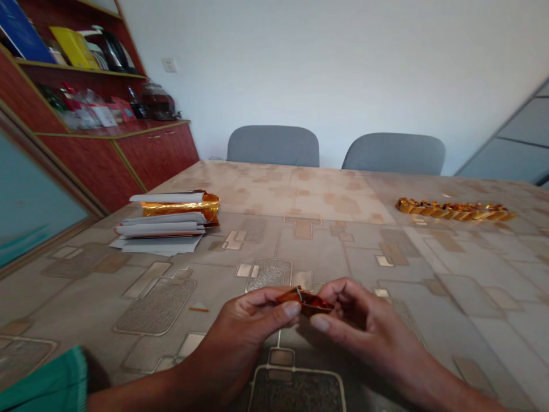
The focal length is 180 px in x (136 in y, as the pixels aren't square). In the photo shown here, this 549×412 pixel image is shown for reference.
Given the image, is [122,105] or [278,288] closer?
[278,288]

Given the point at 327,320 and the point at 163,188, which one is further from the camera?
the point at 163,188

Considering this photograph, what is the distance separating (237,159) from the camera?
2.516ft

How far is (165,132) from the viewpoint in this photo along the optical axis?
1.333m

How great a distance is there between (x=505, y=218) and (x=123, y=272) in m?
0.863

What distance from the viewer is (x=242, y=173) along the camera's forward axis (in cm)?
64.1

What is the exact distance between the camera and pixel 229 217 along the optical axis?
42.8 cm

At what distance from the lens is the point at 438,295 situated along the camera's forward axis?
258 mm

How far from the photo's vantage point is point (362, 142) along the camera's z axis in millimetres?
705

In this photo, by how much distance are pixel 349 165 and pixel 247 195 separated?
19.13 inches

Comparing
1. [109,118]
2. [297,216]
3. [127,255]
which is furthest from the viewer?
[109,118]

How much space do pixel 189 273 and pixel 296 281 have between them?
6.58 inches

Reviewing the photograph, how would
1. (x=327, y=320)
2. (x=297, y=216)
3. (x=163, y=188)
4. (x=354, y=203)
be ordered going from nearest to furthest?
(x=327, y=320) < (x=297, y=216) < (x=354, y=203) < (x=163, y=188)

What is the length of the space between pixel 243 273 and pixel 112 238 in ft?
0.886

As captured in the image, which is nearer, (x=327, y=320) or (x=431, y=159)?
(x=327, y=320)

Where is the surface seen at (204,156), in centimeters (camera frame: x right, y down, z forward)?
(-65.0, -61.7, 173.3)

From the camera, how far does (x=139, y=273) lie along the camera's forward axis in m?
0.295

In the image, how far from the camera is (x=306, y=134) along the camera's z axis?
759 mm

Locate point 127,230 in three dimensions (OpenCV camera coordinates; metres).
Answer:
(-0.244, 0.053, 0.318)

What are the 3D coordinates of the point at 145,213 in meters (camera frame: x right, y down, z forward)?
(-0.272, 0.019, 0.402)

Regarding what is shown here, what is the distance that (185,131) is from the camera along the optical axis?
154.2cm

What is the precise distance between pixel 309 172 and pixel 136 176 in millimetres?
1120

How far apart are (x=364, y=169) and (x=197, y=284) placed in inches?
29.34
